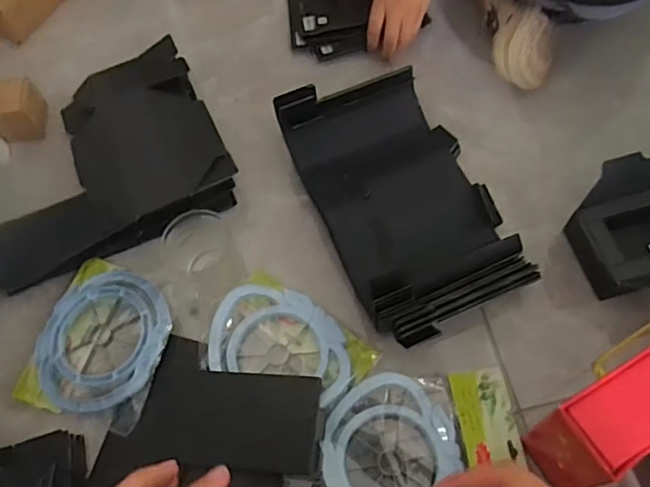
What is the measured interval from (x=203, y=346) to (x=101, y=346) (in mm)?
118

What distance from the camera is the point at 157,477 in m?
0.315

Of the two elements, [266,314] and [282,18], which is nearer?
[266,314]

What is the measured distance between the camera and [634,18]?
3.023 ft

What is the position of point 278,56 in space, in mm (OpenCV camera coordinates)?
(-69, -277, 862)

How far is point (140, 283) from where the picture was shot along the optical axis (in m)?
0.713

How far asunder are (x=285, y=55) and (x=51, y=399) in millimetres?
557

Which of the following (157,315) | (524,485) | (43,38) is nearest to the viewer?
(524,485)

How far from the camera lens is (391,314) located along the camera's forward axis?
600mm

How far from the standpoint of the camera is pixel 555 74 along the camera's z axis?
0.843m

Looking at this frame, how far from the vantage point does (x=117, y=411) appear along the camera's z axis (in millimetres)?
642

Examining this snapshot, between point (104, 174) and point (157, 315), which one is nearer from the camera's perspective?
point (157, 315)

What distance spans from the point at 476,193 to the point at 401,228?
0.353 ft

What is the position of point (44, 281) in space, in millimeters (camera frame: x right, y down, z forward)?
(-355, 48, 739)

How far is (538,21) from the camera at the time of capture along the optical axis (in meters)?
0.762

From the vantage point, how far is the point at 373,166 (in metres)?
0.727

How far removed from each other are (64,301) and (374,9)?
564 millimetres

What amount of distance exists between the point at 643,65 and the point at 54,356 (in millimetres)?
990

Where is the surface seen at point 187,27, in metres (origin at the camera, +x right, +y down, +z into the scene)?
(-0.219, -0.346, 0.932)

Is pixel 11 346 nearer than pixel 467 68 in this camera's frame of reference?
Yes

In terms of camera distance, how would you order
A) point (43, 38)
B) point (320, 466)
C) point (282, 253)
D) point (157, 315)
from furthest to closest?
1. point (43, 38)
2. point (282, 253)
3. point (157, 315)
4. point (320, 466)

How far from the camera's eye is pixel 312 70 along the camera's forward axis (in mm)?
850

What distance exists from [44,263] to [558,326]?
64.2 centimetres
